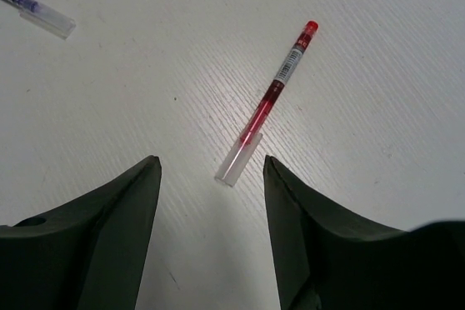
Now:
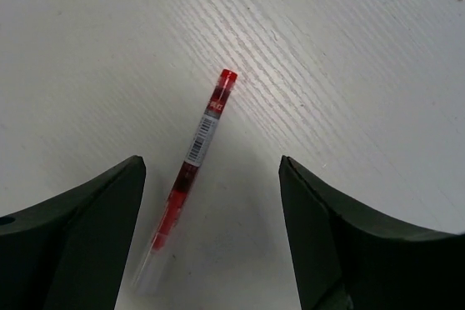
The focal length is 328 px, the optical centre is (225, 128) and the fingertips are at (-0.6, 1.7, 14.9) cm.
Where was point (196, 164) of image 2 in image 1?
[283, 82]
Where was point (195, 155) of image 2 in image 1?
[284, 75]
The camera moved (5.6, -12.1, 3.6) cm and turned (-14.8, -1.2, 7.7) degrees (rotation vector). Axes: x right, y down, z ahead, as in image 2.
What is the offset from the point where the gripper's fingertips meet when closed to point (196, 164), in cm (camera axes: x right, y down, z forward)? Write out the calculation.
In image 1: (283, 82)
Lens distortion: small
Corrected for the turn = (283, 82) rotated by (14.8, 1.2, -7.7) degrees = (282, -19)
Shift in y = -19 - 164 = -183 px
Pixels from centre = -19 - 128 = -147 px
Depth = (focal length * move down - pixels from centre * move ahead) / shift = (328 * (-12.1) - (-147) * 3.6) / (-183) = (-3968.8 - (-529.2)) / (-183) = -3439.6 / (-183) = 18.8 cm
Right of the camera = (x - centre x) * depth / focal length = (196 - 225) * 18.8 / 328 = -1.7 cm
Down from the camera = (y - centre y) * depth / focal length = (164 - 128) * 18.8 / 328 = 2.1 cm
From the fingertips = (right, down, depth) - fingertips = (-1.7, 2.1, 18.8) - (-0.6, 1.7, 14.9) = (-1.1, 0.4, 3.9) cm
Would the fingertips close on that exact spot? no
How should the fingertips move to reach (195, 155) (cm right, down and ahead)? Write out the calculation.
In image 1: (284, 75)
Lens distortion: small
Corrected for the turn = (284, 75) rotated by (14.8, 1.2, -7.7) degrees = (282, -27)
Shift in y = -27 - 155 = -182 px
Pixels from centre = -27 - 128 = -155 px
Depth = (focal length * move down - pixels from centre * move ahead) / shift = (328 * (-12.1) - (-155) * 3.6) / (-182) = (-3968.8 - (-558)) / (-182) = -3410.8 / (-182) = 18.7 cm
Right of the camera = (x - centre x) * depth / focal length = (195 - 225) * 18.7 / 328 = -1.7 cm
Down from the camera = (y - centre y) * depth / focal length = (155 - 128) * 18.7 / 328 = 1.5 cm
From the fingertips = (right, down, depth) - fingertips = (-1.7, 1.5, 18.7) - (-0.6, 1.7, 14.9) = (-1.1, -0.2, 3.8) cm
Would the fingertips close on that exact spot? no
